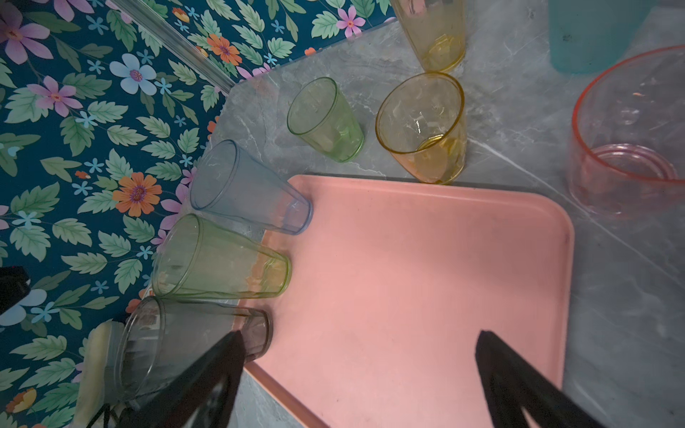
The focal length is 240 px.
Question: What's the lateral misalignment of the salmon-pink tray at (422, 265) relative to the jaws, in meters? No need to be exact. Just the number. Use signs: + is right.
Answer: 0.07

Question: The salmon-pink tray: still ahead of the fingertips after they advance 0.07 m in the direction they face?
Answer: Yep

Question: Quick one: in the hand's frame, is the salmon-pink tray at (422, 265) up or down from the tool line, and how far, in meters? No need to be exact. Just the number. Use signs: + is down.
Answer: 0.08

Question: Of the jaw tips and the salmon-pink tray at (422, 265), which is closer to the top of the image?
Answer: The salmon-pink tray at (422, 265)

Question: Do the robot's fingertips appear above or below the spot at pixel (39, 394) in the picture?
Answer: Above

